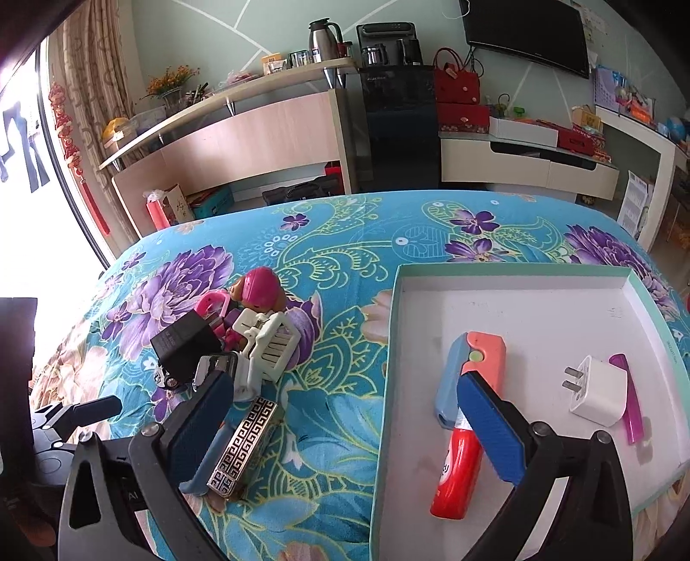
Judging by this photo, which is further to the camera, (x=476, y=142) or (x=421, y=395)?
(x=476, y=142)

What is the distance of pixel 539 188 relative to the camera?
108.7 centimetres

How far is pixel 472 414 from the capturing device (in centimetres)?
9.0

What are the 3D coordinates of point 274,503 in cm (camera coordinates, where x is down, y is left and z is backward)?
(13.1, 4.4, -12.6)

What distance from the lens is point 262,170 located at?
4.434 ft

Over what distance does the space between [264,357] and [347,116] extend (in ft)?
3.813

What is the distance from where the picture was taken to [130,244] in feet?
3.889

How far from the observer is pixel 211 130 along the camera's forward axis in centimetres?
115.3

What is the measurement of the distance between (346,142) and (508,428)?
1048mm

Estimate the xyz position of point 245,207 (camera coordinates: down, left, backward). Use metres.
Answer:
(-0.584, 0.641, -1.572)

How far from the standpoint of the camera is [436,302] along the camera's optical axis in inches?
8.86

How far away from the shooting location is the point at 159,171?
1.224 metres

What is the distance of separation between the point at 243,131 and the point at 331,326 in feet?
4.699

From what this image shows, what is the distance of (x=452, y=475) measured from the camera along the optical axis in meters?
0.102

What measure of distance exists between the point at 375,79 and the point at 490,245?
3.338 ft

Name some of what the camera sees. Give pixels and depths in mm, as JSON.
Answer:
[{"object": "white tray", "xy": [517, 302], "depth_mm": 205}]

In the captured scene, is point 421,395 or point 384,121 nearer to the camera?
point 421,395
